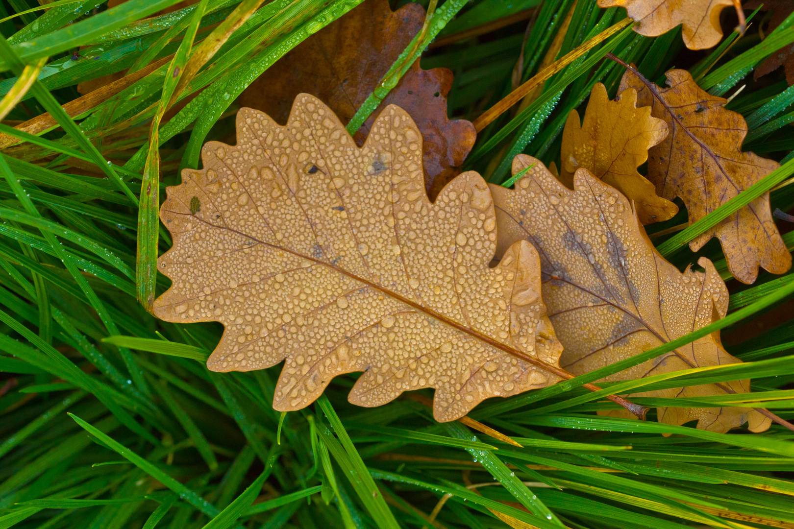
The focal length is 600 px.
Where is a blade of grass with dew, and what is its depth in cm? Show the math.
Pixel: (553, 90)
Edges: (465, 163), (629, 27)
Span in the image = √((629 - 465)² + (163 - 27)²) = 213 px
True span ≈ 4.7 cm
Depth = focal length × true span / span in the image = 600 × 4.7 / 213 = 13.2 cm
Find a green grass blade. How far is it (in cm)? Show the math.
Pixel: (150, 468)
Edges: (69, 413), (217, 515)
Span in the image = √((217 - 69)² + (515 - 413)²) = 180 px
True span ≈ 4.0 cm
Depth = focal length × true span / span in the image = 600 × 4.0 / 180 = 13.3 cm
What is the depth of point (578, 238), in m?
0.130
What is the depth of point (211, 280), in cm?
12.6
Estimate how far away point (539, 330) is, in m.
0.125
